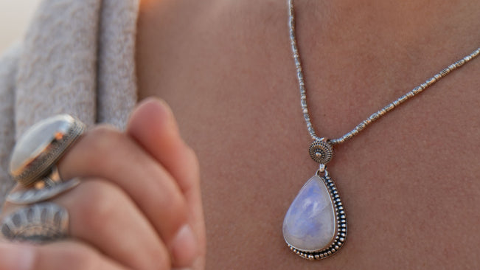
I'm checking: the ring at <44, 149> further than 100 centimetres from the camera?
[A] No [B] Yes
Answer:
[A]
depth from camera for the engraved silver ring at <35, 223>
[A] 56.9 centimetres [B] 85.5 centimetres [C] 37.9 centimetres [D] 25.2 centimetres
Answer:
[C]
Which of the surface at <363, 113> or the surface at <177, 220> is the shorter distance from the camera?
[A] the surface at <177, 220> [B] the surface at <363, 113>
Answer:
[A]
From the camera, how far is the silver bezel setting at <339, 223>?
[A] 96.6 centimetres [B] 53.4 centimetres
Answer:
[B]
How much distance separates the camera from the pendant at <317, 212>?
[A] 53.8 centimetres [B] 125.1 centimetres [C] 82.0 centimetres [D] 35.2 centimetres
Answer:
[A]
